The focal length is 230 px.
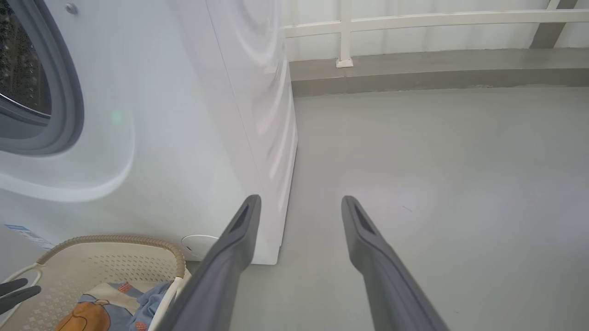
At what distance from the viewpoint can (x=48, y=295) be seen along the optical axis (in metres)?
0.377

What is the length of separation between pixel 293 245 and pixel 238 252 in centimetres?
43.6

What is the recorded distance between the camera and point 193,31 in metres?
0.176

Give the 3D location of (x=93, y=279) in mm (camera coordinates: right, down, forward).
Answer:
(-407, 194, 445)

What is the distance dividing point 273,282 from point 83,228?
0.373 meters

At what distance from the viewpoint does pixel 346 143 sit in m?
0.737

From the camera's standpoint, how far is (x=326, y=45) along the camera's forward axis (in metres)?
1.038

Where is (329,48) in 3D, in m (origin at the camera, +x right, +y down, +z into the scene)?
(0.164, -0.634, 1.045)

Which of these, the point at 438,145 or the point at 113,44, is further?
the point at 438,145

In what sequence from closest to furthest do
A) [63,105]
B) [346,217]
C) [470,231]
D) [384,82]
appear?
[346,217] < [63,105] < [470,231] < [384,82]

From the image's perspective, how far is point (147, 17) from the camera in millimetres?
161

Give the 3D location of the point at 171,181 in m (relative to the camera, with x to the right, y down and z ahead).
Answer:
(-0.157, -0.003, 0.289)

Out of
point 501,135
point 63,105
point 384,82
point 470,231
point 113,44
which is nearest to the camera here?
point 113,44

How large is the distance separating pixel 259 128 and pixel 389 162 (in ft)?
1.481

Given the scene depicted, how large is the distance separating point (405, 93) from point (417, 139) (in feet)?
1.036

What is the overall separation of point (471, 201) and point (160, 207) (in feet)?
2.121

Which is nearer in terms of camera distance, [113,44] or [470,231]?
[113,44]

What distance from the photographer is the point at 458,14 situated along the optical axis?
848 mm

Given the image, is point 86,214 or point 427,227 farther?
point 427,227

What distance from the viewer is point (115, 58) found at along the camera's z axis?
0.194 metres

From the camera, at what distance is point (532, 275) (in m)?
0.395

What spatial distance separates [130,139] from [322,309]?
39.3 centimetres

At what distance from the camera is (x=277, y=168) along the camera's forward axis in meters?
0.453
